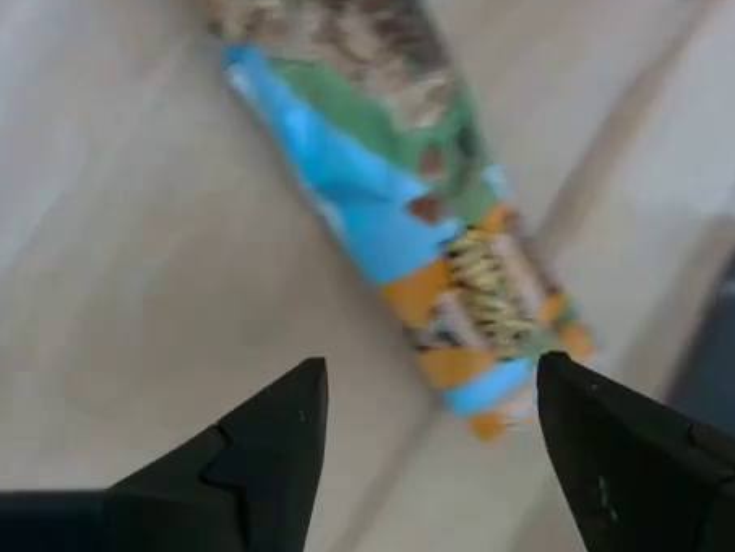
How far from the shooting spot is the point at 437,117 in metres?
0.107

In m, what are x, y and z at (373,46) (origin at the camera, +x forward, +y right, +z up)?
(0.101, 0.001, 0.044)

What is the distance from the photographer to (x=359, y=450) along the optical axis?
132 mm

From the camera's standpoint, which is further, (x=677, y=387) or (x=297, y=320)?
(x=677, y=387)

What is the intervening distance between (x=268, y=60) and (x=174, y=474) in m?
0.073

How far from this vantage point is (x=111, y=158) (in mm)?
108

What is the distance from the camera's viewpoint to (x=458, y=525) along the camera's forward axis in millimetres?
145

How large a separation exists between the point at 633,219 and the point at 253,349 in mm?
111

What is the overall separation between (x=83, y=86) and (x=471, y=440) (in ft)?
0.406

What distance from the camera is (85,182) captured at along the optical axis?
0.107 metres

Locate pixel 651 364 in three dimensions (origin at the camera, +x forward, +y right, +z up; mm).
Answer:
(158, 87, -27)

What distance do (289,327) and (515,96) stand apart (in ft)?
0.264

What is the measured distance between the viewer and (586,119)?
0.139 m

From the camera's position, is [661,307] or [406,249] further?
[661,307]

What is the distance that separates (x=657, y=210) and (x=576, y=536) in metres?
0.102

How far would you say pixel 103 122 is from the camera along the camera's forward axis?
0.349ft

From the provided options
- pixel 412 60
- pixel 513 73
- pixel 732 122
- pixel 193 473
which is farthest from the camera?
pixel 732 122

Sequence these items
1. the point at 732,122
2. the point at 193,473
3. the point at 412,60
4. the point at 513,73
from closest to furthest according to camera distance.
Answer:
the point at 193,473 < the point at 412,60 < the point at 513,73 < the point at 732,122

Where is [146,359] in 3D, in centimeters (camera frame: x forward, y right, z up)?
(11.5, -4.8, -1.8)

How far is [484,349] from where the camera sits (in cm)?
11.9

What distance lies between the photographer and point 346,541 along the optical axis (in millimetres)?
135

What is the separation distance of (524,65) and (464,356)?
75 millimetres

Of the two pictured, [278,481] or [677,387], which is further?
[677,387]
